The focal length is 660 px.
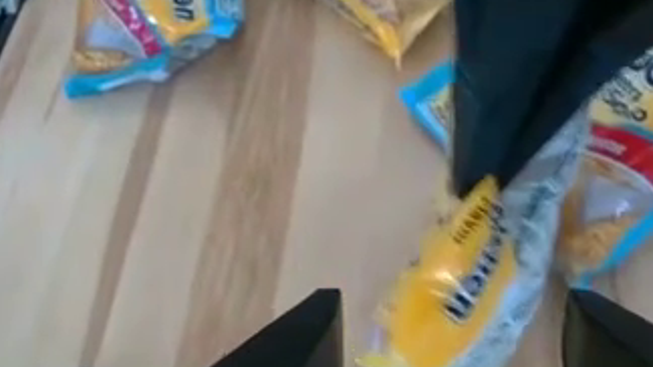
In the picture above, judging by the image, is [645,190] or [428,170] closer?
[645,190]

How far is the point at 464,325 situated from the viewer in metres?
0.159

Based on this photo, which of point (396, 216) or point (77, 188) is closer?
point (396, 216)

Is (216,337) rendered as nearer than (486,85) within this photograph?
No

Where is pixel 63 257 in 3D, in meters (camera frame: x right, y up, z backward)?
(-0.146, -0.042, -0.376)

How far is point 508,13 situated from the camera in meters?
0.142

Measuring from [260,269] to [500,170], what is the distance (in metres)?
0.193

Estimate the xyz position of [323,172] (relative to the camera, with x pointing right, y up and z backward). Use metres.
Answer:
(0.000, 0.006, -0.362)

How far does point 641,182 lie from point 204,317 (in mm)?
220

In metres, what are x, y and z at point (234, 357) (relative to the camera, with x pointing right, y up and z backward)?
(-0.011, -0.021, -0.079)

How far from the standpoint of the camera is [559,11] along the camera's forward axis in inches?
5.54

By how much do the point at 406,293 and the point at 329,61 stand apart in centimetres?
26.3

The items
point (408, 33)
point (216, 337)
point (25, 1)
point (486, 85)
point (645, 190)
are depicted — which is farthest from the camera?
point (25, 1)

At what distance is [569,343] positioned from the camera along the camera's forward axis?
0.312 feet

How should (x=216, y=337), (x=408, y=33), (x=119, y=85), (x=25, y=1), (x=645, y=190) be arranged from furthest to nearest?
1. (x=25, y=1)
2. (x=119, y=85)
3. (x=408, y=33)
4. (x=216, y=337)
5. (x=645, y=190)

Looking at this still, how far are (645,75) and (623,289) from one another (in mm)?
99

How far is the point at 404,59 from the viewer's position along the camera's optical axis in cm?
38.4

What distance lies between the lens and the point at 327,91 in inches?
15.29

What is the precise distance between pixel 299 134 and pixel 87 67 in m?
0.143

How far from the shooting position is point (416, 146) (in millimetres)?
354

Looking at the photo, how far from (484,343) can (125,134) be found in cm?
30.4

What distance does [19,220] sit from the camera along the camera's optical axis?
1.302ft

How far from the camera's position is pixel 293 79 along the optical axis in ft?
1.310
